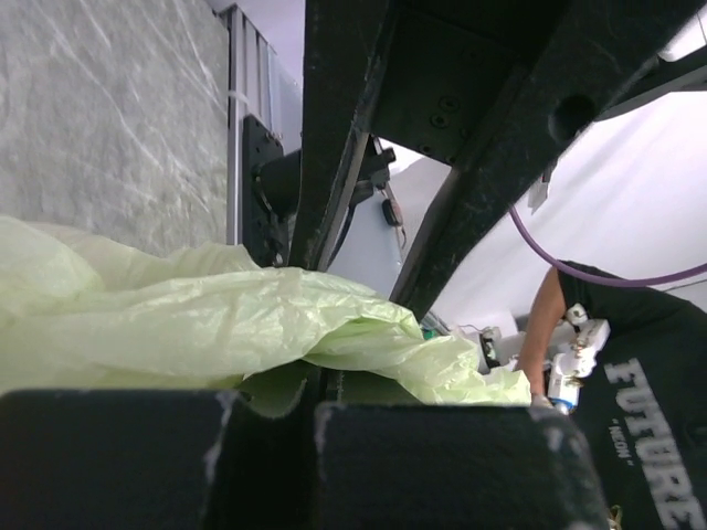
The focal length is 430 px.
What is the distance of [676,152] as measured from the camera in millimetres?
1151

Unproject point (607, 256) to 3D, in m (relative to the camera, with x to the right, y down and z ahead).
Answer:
(0.891, -0.039, 1.499)

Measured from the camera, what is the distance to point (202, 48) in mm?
472

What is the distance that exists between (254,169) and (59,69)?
0.205 metres

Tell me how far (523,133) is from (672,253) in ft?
5.881

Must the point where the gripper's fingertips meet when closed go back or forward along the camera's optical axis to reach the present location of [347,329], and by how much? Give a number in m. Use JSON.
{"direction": "back", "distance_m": 0.045}

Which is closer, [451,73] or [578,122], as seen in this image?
[578,122]

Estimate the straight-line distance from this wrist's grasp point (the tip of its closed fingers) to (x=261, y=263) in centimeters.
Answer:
29.3

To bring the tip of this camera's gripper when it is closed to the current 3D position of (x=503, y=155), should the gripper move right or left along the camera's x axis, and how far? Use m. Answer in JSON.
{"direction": "right", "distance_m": 0.037}

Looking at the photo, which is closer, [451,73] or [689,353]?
[451,73]

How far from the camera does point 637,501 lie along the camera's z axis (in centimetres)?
80.4

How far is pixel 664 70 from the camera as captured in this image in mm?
350

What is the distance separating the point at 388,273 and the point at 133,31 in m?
0.588

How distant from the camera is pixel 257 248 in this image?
0.430 metres

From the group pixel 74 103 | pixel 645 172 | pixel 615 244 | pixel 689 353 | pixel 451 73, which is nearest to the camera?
pixel 451 73

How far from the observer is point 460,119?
4.59 inches

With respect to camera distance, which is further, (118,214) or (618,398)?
(618,398)

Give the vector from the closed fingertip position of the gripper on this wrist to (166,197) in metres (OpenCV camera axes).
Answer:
(-0.144, -0.075, 0.198)

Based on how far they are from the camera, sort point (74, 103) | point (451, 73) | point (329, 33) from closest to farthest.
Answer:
point (329, 33) < point (451, 73) < point (74, 103)

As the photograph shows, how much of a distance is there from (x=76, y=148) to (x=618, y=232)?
1535mm

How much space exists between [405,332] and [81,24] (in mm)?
363

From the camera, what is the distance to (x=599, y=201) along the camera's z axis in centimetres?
128.1

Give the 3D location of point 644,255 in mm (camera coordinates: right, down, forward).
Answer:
(1030, -43, 1507)

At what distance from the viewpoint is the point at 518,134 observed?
0.086 meters

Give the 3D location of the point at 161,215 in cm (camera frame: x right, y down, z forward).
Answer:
(-14.9, -4.1, 33.7)

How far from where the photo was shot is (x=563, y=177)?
3.919 ft
